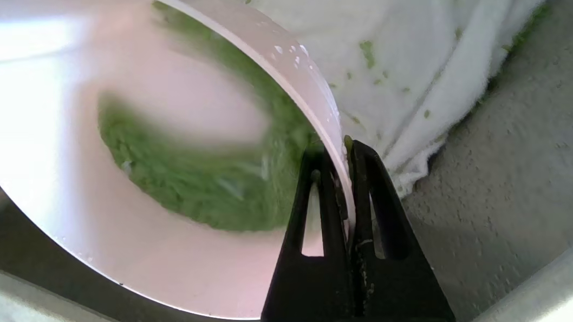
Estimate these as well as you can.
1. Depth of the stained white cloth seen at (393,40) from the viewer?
That's 31.8 cm.
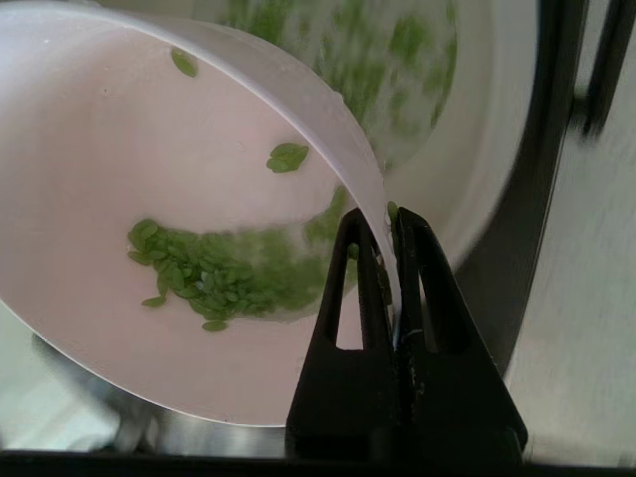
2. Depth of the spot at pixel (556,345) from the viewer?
That's 33.2 cm.
